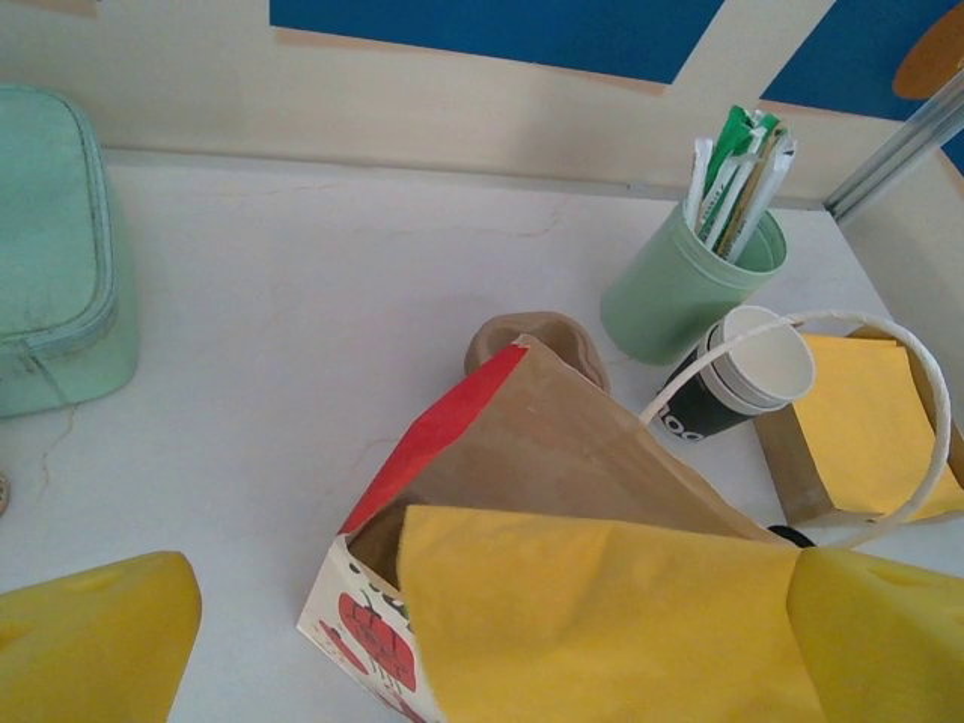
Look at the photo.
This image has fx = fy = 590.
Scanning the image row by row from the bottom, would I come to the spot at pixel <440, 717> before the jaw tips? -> Yes.
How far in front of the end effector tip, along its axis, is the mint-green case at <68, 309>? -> About 27.6 centimetres.
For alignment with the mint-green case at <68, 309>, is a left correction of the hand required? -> Yes.
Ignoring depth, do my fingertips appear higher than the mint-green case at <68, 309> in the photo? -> No.
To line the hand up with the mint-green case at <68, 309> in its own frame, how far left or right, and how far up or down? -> 26.5 centimetres left and 5.9 centimetres down.
